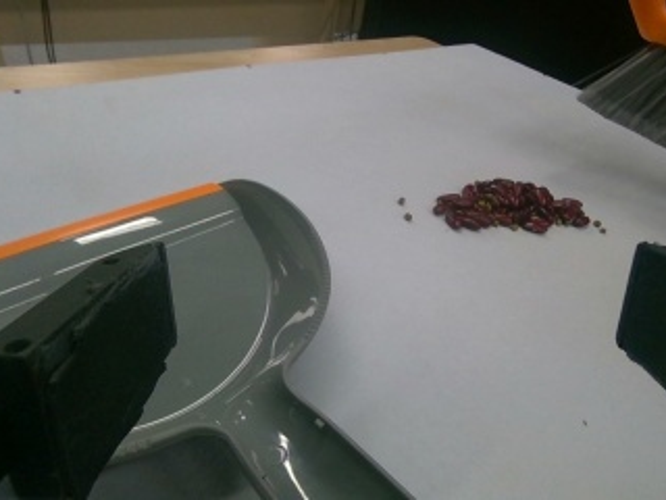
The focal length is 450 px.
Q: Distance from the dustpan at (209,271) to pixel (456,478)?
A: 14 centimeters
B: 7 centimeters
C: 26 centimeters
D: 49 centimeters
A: A
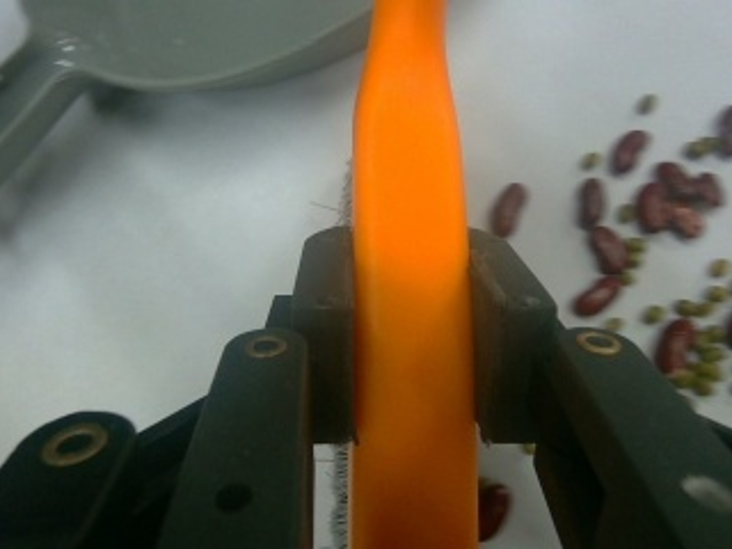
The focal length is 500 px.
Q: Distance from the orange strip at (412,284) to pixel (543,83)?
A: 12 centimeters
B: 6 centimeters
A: A
